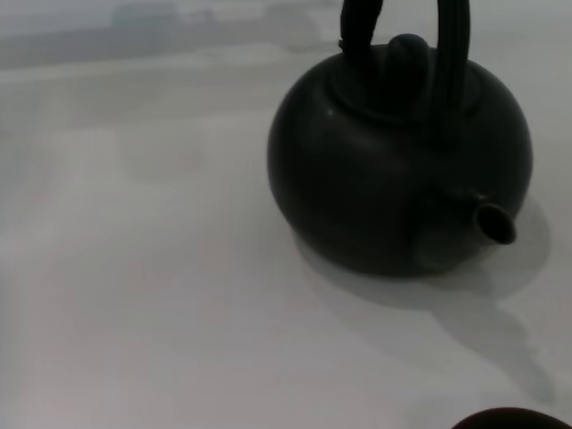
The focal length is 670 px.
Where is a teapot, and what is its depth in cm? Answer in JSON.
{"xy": [399, 169], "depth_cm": 27.2}
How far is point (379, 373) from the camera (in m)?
0.283
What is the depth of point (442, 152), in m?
0.272
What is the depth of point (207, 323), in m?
0.301
